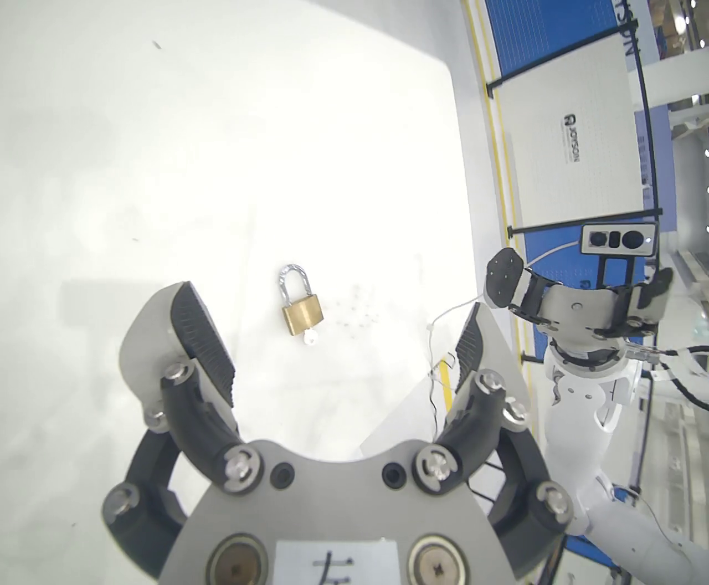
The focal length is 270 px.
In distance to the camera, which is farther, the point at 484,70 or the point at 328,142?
the point at 484,70

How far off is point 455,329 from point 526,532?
575 millimetres

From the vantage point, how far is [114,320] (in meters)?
0.199

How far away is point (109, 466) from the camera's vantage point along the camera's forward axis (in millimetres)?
198

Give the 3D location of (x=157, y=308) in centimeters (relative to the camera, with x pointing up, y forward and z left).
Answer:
(-0.5, 8.9, 6.4)

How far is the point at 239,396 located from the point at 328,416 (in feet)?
0.442

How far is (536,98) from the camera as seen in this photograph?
6.661 feet

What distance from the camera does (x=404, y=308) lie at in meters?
0.455

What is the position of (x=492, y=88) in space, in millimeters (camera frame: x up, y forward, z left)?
(1800, 2217, -1307)

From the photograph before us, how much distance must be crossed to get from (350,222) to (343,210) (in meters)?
0.019

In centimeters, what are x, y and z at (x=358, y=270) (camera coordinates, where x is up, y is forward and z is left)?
(3.2, 37.4, -2.0)

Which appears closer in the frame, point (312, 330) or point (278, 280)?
point (278, 280)

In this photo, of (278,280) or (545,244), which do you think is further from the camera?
(545,244)

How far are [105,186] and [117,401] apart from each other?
167mm

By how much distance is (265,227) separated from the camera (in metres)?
0.278

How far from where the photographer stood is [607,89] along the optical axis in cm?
168.0

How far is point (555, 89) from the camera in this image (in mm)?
1914

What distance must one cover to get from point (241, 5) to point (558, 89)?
2.749 metres

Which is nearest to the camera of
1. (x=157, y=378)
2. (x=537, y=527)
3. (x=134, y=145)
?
(x=537, y=527)

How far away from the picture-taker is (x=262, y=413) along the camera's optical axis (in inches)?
11.28

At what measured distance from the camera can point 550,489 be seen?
67mm

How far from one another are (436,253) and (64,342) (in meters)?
0.526

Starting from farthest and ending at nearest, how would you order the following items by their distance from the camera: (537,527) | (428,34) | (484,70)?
(484,70)
(428,34)
(537,527)
